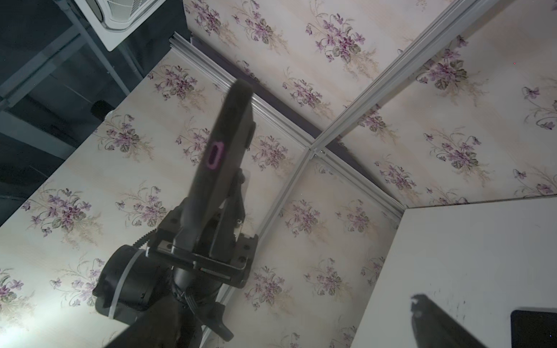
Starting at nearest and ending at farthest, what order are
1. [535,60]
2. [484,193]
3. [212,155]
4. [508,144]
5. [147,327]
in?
[147,327]
[212,155]
[535,60]
[508,144]
[484,193]

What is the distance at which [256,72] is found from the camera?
79.1 cm

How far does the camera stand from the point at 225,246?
0.800 feet

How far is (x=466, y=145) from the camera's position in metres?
0.519

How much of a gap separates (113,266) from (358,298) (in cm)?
73.6

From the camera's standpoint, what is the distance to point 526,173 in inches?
18.43

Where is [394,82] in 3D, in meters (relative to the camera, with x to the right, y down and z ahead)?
(0.211, -0.155, 0.426)

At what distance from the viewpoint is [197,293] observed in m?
0.280

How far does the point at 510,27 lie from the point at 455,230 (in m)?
0.431

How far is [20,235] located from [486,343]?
102.4cm

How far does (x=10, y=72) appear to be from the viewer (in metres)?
1.921

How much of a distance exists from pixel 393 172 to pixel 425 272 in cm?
28.8

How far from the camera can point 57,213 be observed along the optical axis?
2.131 feet

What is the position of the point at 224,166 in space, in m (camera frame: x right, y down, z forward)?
(-0.025, -0.003, 0.117)

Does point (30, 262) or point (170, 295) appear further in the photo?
point (30, 262)

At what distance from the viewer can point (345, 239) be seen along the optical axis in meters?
0.821

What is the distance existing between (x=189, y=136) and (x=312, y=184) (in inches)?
16.63

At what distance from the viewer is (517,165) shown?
18.52 inches

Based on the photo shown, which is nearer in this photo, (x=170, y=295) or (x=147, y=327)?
(x=147, y=327)

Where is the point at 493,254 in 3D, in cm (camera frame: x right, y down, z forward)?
(44.1, 15.3, 47.5)

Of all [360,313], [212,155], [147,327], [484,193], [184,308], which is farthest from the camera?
[360,313]

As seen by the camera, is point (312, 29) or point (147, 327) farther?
point (312, 29)

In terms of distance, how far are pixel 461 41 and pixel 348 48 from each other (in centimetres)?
21.4
